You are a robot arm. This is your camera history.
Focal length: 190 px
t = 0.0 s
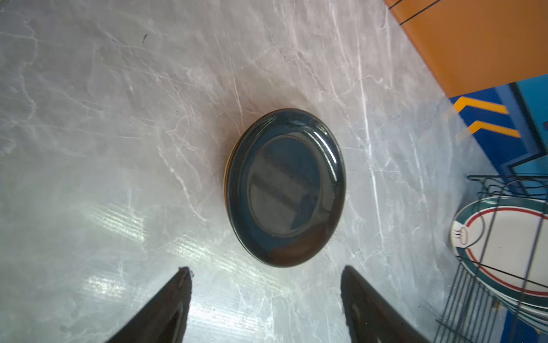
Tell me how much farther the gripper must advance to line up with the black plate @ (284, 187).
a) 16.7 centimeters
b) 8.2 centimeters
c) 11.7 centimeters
c
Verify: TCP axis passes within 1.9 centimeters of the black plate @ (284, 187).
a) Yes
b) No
b
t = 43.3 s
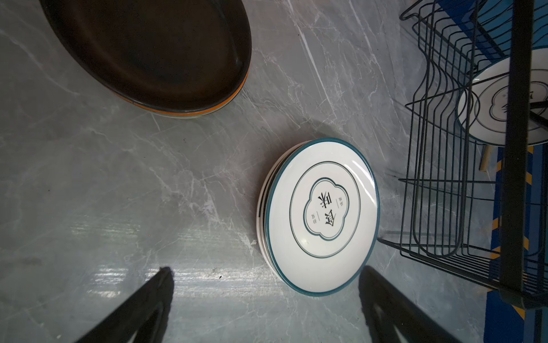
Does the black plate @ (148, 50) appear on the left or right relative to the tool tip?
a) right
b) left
b
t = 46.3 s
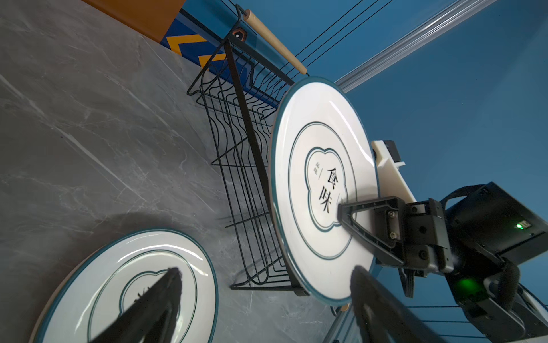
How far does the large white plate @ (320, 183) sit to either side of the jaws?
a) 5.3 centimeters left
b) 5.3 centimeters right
b
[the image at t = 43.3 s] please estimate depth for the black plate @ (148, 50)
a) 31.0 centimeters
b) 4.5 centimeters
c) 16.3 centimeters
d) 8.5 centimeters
c
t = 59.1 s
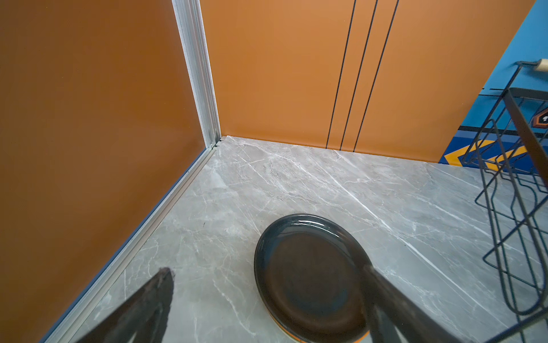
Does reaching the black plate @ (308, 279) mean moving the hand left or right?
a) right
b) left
a
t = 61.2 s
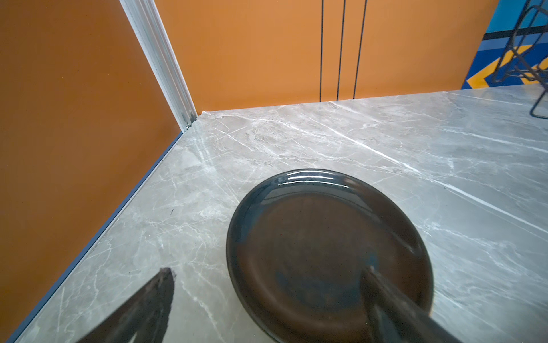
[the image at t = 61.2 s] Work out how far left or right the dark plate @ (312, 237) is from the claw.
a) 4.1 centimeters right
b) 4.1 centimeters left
a
